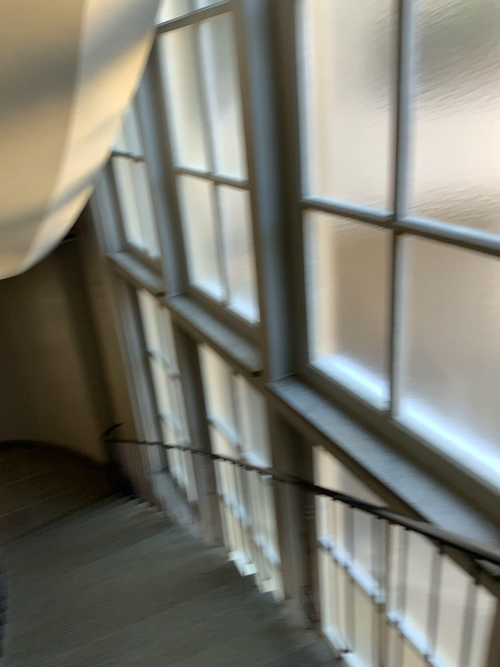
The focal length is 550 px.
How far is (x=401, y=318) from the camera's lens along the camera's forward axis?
7.07 ft

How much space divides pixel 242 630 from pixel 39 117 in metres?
2.84

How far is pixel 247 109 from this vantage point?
2.55m

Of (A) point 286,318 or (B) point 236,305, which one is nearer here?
(A) point 286,318

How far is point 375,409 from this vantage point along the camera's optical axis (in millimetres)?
2465

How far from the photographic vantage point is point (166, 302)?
13.6 feet

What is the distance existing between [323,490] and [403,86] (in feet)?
7.01

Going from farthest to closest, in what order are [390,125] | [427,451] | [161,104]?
[161,104] → [427,451] → [390,125]

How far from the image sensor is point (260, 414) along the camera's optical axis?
320 cm

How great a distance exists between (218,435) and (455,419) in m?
2.54

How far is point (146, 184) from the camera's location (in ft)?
13.2

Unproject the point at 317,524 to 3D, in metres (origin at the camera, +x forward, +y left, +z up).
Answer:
(3.37, -0.42, -1.20)

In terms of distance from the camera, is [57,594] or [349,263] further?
[57,594]

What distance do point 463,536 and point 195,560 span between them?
2758 mm

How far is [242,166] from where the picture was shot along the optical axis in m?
2.82

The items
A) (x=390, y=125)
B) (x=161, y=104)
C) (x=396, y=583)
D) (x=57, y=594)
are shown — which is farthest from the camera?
(x=57, y=594)

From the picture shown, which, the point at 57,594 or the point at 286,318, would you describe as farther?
the point at 57,594

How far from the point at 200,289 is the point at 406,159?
7.94 ft

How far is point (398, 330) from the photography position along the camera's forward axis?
2182 millimetres

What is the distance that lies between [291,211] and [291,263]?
265 mm

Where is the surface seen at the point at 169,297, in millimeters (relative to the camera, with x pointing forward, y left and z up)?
(4141, 597, 219)

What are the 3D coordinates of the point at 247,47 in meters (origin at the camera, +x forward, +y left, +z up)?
(2.43, 0.01, 1.23)

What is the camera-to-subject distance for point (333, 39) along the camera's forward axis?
2291 millimetres
